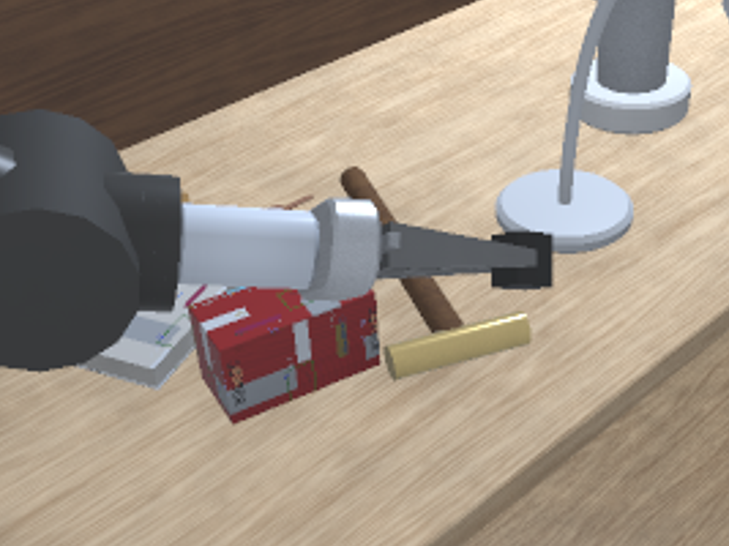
The hammer seen at (x=438, y=315) and point (x=288, y=323) sit about 0.131 metres from each other.
The z-distance from the camera to the hammer seen at (x=438, y=315) is 0.812 metres.
From where the picture was taken, the block seen at (x=528, y=274) is about 0.616 metres away.
From the lens, point (x=593, y=99) is about 1.067 metres away.
Measured from the camera, point (x=99, y=271) is 0.520 metres away.
